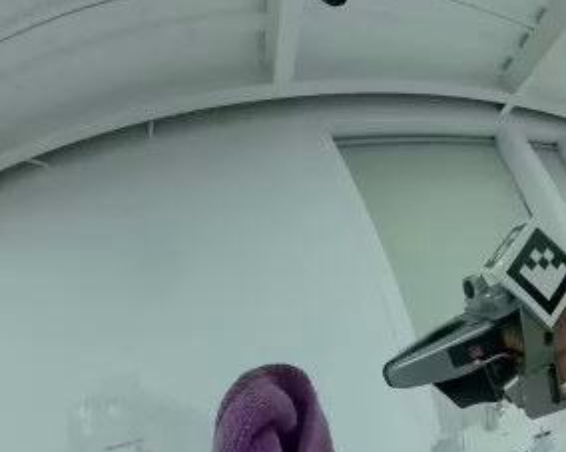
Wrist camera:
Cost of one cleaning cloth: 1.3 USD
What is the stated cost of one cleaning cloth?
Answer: 1.3 USD
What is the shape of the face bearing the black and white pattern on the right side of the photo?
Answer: It is square.
camera to the spot at [54, 216] distance pls
Answer: Approximately 1.35 m
Find the depth of the spot at [473, 94].
Answer: Approximately 1.95 m
Please tell me the depth of the spot located at [116, 439] as seen from the camera.
Answer: Approximately 0.64 m
Roughly how far is the spot located at [116, 439] from the spot at [54, 389] in the actual scene?
Answer: Approximately 0.58 m
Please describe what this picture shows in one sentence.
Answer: The picture shows a folded purple cloth at the bottom and a mechanical gripper with a black and white marker at the right, against a pale wall beneath a white beamed ceiling.
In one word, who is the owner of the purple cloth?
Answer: Unknown; the photo cannot tell.
